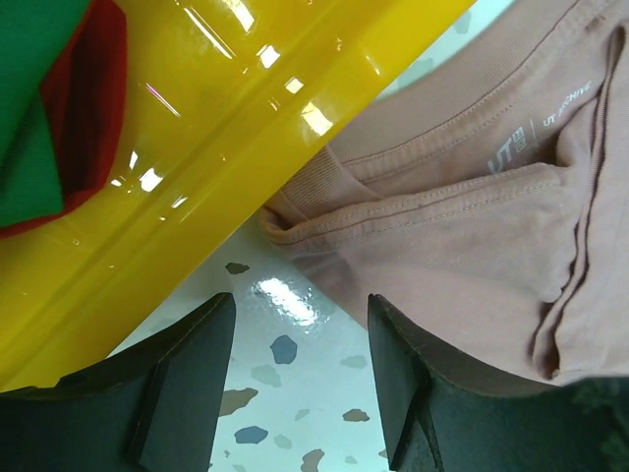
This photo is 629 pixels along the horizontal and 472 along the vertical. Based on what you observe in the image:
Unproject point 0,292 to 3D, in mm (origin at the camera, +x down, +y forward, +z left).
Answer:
(18, 130, 110)

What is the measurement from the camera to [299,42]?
0.123 meters

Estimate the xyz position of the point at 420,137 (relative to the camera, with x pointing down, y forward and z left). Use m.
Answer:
(-0.040, 0.148, -0.038)

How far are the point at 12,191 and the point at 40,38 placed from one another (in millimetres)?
37

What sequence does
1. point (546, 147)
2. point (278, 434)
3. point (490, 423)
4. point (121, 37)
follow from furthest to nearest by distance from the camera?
point (278, 434) > point (546, 147) > point (121, 37) > point (490, 423)

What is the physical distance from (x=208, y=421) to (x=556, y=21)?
0.186 m

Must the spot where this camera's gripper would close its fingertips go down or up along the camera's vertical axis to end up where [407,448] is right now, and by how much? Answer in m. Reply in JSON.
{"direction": "down", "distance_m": 0.023}

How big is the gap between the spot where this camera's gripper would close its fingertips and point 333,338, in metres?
0.036

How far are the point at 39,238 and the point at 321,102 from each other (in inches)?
4.30

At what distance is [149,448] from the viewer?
2.86 inches

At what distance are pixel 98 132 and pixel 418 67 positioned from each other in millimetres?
108

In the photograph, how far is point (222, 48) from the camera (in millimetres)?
120

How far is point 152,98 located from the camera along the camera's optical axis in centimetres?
12.0

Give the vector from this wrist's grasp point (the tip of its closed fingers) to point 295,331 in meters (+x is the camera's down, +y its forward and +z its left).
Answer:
(0.016, 0.020, 0.003)

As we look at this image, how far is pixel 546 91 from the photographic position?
153 mm

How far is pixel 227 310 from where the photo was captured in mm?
136

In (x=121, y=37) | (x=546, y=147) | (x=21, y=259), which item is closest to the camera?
(x=121, y=37)

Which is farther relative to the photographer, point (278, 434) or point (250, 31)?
point (278, 434)

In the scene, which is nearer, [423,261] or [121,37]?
[121,37]

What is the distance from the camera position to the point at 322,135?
83mm

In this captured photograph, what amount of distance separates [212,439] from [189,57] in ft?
0.389

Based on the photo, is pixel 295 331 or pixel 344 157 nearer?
pixel 344 157

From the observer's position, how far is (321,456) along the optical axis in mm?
201

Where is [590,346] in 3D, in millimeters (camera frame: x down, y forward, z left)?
(59, 208, -148)

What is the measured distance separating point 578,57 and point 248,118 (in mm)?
132

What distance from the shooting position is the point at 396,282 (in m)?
0.171

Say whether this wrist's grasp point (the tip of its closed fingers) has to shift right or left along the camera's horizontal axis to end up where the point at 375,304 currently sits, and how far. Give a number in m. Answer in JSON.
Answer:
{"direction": "right", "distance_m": 0.027}
